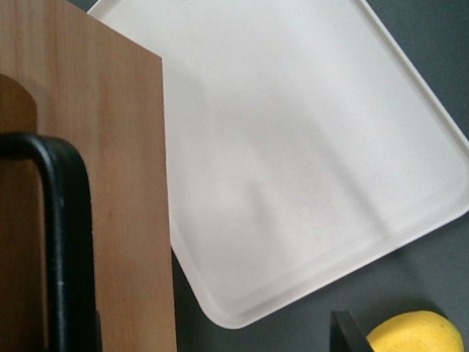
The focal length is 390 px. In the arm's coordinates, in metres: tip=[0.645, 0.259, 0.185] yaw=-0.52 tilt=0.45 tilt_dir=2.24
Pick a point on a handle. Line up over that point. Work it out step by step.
Handle: pixel (71, 275)
Going straight down, the gripper lands at: (321, 250)
Error right in the image ≈ -0.013 m
Error up in the image ≈ 0.026 m, after correcting for the viewing angle (in raw pixels, the point is below the landing spot)
Image right, in the arm's axes = (cos(yaw), sin(yaw)) = (cos(-0.52), sin(-0.52)) = (0.868, -0.497)
Image up, in the arm's axes = (-sin(yaw), cos(yaw)) = (0.497, 0.868)
Move = error right × image right + error up × image up = -0.013 × (0.868, -0.497) + 0.026 × (0.497, 0.868) = (0.002, 0.029) m
Goal = tip + move = (0.645, 0.259) + (0.002, 0.029) = (0.647, 0.288) m
Distance to move = √(0.002² + 0.029²) = 0.029 m
Already lined up (within 0.02 m)? 0.029 ≥ 0.02, so no
